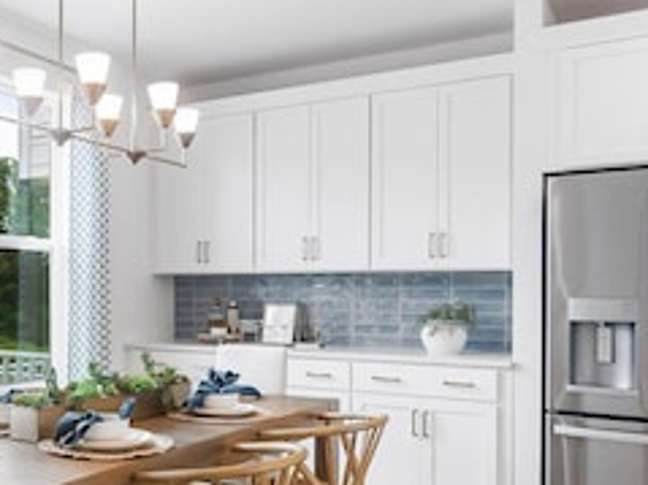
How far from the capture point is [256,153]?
522 centimetres

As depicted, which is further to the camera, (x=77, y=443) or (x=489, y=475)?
(x=489, y=475)

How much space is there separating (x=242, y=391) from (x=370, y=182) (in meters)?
2.07

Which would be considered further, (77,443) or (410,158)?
(410,158)

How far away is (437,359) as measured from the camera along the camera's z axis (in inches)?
176

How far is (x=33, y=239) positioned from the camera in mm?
4466

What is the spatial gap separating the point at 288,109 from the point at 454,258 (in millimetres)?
1410

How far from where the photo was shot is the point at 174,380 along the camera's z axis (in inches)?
120

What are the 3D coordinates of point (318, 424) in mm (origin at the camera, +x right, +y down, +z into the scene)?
(-37, 735, 3153)

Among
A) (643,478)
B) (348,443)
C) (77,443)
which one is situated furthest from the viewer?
(643,478)

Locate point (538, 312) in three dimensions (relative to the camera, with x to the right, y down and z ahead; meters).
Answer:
(1.05, 0.38, 4.35)

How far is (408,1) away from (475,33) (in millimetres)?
752

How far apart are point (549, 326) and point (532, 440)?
607 millimetres

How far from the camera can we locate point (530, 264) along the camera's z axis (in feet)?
14.6

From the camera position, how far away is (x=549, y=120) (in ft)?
14.3

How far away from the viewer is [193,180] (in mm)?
5396

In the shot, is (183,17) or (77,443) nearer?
(77,443)

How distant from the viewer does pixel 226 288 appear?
18.5 feet

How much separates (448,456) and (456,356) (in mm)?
558

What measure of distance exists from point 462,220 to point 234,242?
146 centimetres

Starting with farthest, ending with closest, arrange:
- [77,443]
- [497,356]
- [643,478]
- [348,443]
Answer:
[497,356], [643,478], [348,443], [77,443]

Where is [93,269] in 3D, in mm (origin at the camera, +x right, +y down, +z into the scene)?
(-1444, 167, 4697)

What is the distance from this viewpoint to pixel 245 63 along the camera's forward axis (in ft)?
17.8
